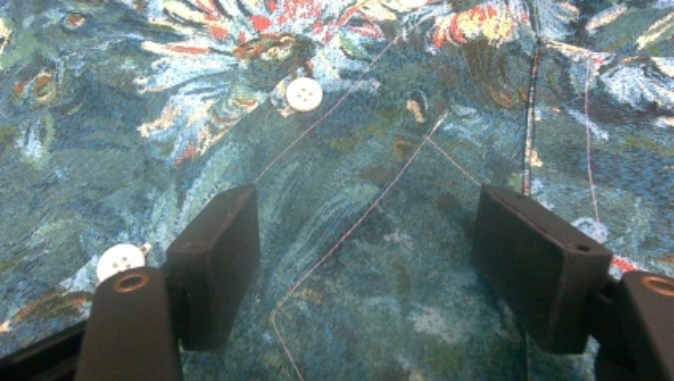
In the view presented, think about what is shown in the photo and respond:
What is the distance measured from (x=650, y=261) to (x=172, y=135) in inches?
5.99

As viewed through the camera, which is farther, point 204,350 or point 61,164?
point 61,164

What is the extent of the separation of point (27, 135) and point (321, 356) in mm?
129

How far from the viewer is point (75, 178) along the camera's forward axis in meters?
0.12

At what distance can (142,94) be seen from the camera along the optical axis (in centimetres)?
12.6

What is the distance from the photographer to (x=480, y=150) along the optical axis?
4.43 inches

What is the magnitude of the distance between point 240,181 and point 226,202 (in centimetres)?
3.0

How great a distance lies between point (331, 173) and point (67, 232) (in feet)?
0.28

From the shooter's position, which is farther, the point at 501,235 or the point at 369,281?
the point at 369,281

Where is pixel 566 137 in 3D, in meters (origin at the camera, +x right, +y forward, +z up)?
(0.076, 0.113, 0.017)

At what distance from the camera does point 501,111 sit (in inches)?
4.63

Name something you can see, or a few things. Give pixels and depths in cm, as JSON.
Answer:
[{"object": "fabric", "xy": [358, 262], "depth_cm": 9.9}]

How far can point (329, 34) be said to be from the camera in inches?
5.24

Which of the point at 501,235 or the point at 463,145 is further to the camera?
the point at 463,145

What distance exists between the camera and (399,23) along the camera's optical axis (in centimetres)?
13.4

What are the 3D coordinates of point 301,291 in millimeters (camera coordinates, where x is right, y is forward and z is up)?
(-10, 96, -28)

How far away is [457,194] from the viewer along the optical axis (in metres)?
0.11

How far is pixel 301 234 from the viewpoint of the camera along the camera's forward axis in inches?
4.07
